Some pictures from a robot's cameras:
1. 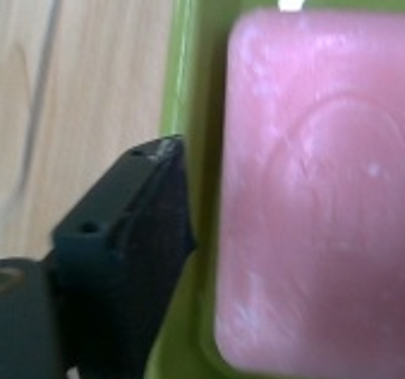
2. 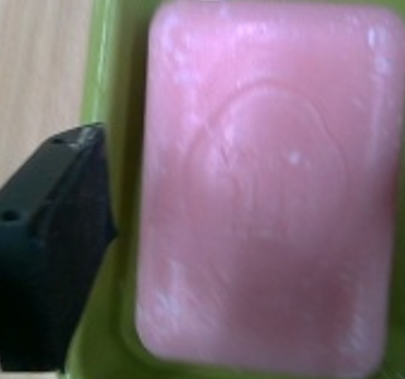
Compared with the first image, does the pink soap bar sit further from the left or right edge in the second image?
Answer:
right
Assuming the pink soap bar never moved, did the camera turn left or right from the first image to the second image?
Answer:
right
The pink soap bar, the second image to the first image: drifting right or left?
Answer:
right
